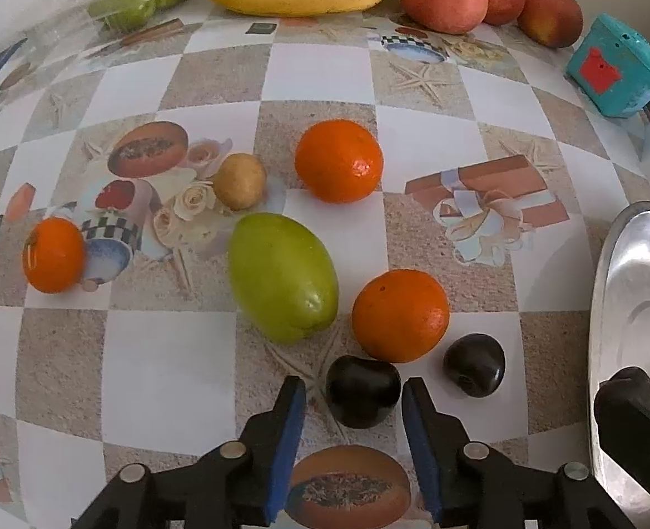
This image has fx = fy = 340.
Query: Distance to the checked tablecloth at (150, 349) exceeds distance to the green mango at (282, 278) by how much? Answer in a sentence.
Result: The checked tablecloth at (150, 349) is more remote from the camera than the green mango at (282, 278) by 2.1cm.
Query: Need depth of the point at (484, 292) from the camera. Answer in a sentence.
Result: The camera is separated from the point at (484, 292) by 15.0cm.
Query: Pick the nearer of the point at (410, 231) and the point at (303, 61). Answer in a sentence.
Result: For the point at (410, 231) versus the point at (303, 61), closer to the camera is the point at (410, 231).
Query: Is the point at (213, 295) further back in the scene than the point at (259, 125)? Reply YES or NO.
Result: NO
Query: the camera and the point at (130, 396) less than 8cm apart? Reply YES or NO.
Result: NO
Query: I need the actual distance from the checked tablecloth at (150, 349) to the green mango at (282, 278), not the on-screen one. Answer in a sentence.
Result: The direct distance between the checked tablecloth at (150, 349) and the green mango at (282, 278) works out to 7.4cm.
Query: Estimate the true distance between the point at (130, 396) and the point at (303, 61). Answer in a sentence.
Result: A string stretched from the point at (130, 396) to the point at (303, 61) would measure 21.5cm.
